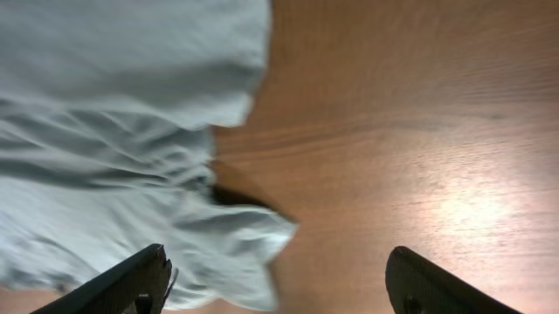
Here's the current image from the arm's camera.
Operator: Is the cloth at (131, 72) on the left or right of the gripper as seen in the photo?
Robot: Looks like left.
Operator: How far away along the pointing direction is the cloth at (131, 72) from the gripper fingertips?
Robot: About 20.5 cm.
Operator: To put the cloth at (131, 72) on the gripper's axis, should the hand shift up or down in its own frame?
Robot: Move up.
